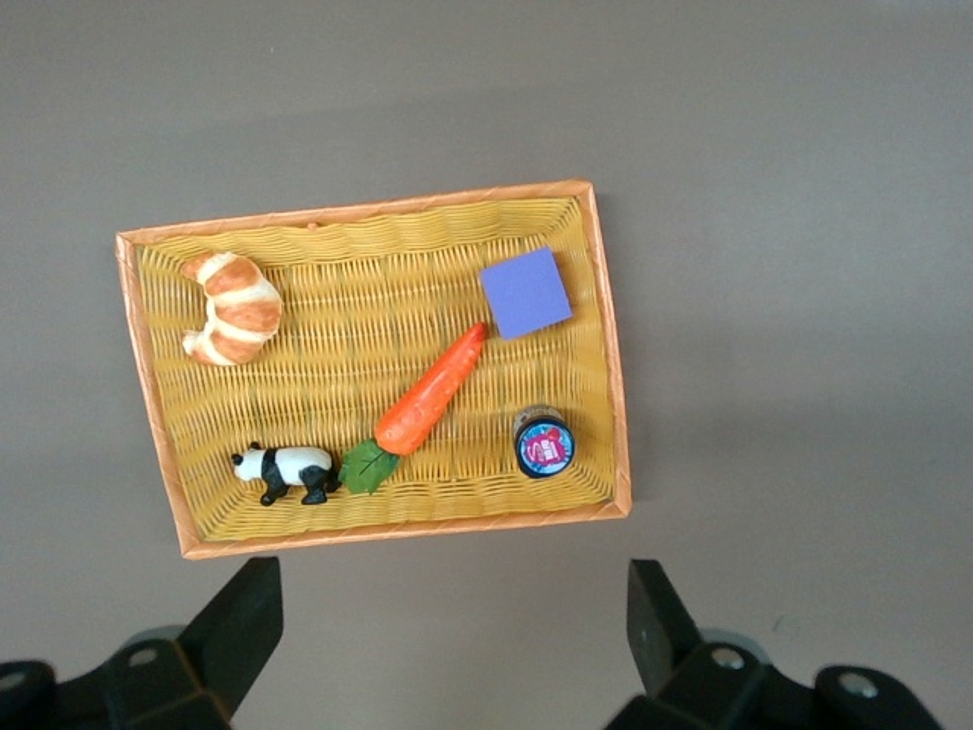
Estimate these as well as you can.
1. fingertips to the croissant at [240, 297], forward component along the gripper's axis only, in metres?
Approx. 0.339 metres.
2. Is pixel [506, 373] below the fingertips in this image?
No.
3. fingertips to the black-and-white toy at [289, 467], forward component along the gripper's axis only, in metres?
Approx. 0.360 metres.
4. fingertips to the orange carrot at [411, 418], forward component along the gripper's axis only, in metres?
Approx. 0.352 metres.
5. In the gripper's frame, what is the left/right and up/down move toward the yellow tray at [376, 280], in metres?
The gripper should go 0.096 metres left and 0.112 metres up.
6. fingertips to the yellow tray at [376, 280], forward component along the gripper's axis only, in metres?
Approx. 0.387 metres.
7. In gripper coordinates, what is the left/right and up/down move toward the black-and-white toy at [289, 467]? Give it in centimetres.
Go 17.2 centimetres left and 5.6 centimetres down.
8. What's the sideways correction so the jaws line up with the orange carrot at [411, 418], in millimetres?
Roughly 60 millimetres left.
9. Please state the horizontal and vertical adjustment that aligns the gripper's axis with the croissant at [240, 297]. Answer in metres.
In the end effector's frame, pointing the fingers straight at the croissant at [240, 297] calls for a shift of 0.201 metres left and 0.095 metres up.
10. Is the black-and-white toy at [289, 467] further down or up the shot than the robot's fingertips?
The black-and-white toy at [289, 467] is further up in the shot.
